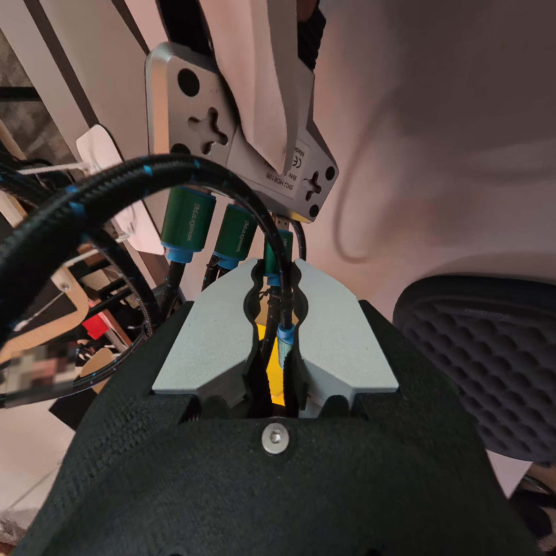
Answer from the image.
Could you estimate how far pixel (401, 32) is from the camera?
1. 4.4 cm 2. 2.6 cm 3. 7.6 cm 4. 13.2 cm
4.
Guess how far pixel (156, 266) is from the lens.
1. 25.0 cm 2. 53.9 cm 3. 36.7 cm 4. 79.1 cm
2.
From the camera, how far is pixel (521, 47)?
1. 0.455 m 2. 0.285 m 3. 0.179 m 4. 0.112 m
4.
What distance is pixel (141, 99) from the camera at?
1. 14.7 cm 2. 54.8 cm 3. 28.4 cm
3.
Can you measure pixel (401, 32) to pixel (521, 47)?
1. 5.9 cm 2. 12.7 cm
1.
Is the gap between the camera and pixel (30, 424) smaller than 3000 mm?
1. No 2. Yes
1.
